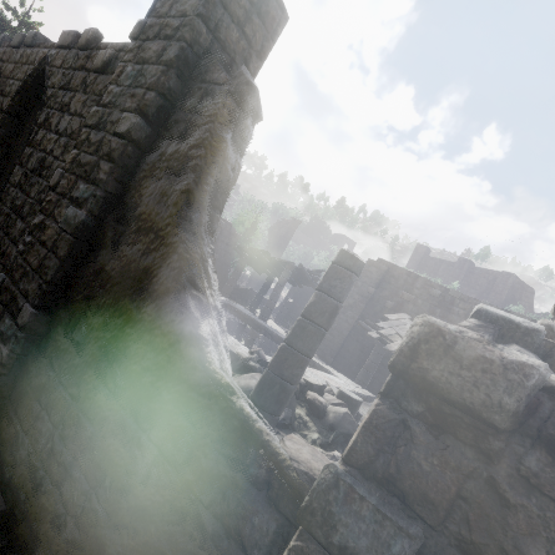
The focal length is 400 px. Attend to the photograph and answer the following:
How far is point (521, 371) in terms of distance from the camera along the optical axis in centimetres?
209

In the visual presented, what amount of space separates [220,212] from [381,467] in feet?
12.0

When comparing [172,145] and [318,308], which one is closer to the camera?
[172,145]

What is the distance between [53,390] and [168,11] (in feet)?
17.3

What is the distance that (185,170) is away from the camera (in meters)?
4.70

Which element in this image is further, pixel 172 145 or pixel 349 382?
pixel 349 382

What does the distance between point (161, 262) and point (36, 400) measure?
99.9 inches

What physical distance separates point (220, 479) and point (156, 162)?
3.75 meters

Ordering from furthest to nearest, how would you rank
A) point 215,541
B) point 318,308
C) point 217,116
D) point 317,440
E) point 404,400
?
1. point 317,440
2. point 318,308
3. point 217,116
4. point 215,541
5. point 404,400

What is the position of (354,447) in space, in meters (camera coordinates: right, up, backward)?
(0.45, -1.01, -2.40)

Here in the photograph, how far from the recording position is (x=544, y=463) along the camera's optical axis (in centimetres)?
198

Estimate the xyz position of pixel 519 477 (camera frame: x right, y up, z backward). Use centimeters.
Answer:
(114, -95, -201)

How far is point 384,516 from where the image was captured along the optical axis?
2.19 m

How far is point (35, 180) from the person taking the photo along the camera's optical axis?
6879 mm

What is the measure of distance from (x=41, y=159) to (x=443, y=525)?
7.92m

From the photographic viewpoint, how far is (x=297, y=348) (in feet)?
20.9

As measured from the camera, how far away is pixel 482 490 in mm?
2059

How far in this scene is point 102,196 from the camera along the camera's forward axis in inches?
198

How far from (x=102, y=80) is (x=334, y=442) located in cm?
781

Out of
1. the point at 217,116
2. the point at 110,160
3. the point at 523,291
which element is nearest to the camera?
the point at 217,116

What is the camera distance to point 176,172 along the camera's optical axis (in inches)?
188

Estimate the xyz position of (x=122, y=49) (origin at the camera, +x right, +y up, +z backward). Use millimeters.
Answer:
(-2587, 3784, -6477)
